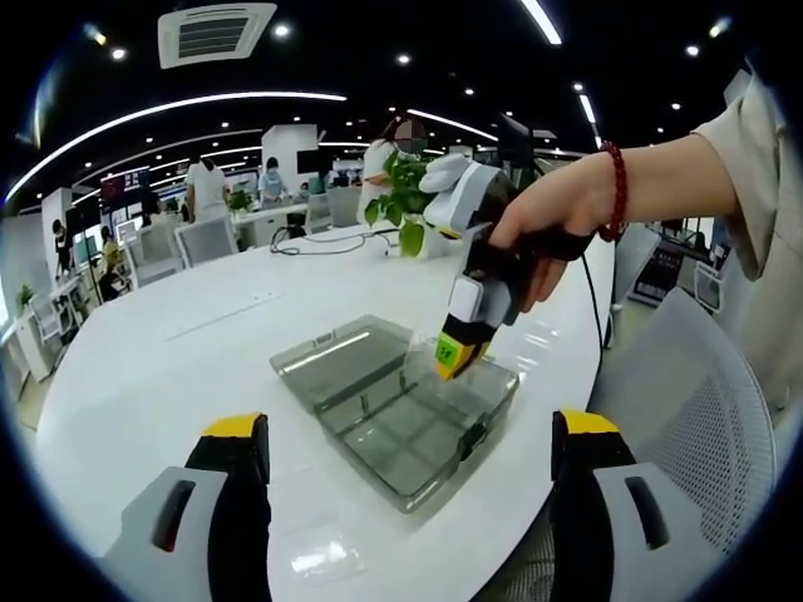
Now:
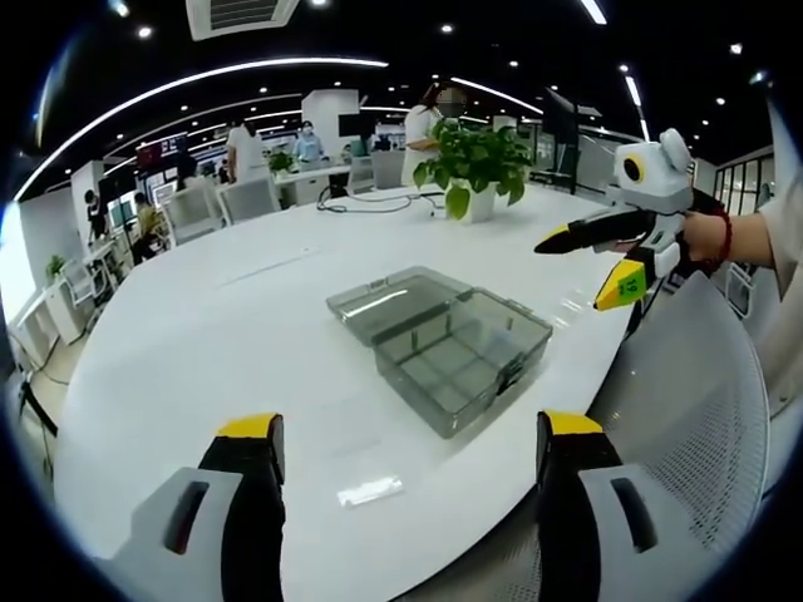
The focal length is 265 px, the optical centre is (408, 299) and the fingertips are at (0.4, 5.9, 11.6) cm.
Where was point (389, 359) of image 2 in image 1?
[332, 430]
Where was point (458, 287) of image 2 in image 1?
[411, 337]
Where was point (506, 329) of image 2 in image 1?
[467, 381]
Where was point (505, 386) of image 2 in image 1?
[468, 452]
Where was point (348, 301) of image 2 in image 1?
[293, 360]
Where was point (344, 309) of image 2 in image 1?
[289, 368]
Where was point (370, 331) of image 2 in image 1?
[316, 396]
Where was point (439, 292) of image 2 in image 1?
[391, 344]
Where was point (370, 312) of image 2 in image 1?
[318, 372]
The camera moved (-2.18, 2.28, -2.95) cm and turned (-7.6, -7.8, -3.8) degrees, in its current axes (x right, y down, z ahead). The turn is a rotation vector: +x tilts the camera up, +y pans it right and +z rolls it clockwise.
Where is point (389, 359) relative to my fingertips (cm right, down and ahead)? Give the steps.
Same point in image 1: (332, 430)
Lens distortion: too large to triangulate
Depth by eye ~ 22.9 cm
Right of the camera = (x - centre x) * depth / focal length = (389 - 408) * 22.9 / 265 = -1.6 cm
Down from the camera = (y - centre y) * depth / focal length = (359 - 299) * 22.9 / 265 = 5.2 cm
Offset = (right, down, depth) - fingertips = (-1.6, 5.2, 22.9) - (0.4, 5.9, 11.6) = (-2.0, -0.7, 11.3) cm
Would closing now pinch that exact spot? no
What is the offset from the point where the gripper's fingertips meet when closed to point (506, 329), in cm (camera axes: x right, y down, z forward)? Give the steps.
Same point in image 1: (467, 381)
Lens distortion: too large to triangulate
Depth by eye ~ 30.8 cm
Right of the camera ~ 12.0 cm
Down from the camera ~ 3.6 cm
Offset = (right, down, depth) - fingertips = (12.0, 3.6, 30.8) - (0.4, 5.9, 11.6) = (11.6, -2.3, 19.2) cm
Would closing now pinch that exact spot? no
